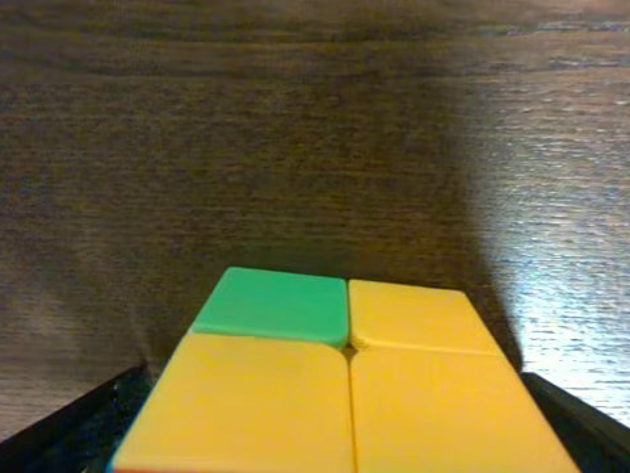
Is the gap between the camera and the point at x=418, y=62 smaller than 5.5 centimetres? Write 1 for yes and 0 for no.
0

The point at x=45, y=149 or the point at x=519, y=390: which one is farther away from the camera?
The point at x=45, y=149.

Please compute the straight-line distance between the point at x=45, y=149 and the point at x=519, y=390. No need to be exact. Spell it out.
Nine centimetres.

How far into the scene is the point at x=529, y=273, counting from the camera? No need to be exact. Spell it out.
Nine centimetres.

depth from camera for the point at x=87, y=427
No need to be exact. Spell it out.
Seven centimetres.

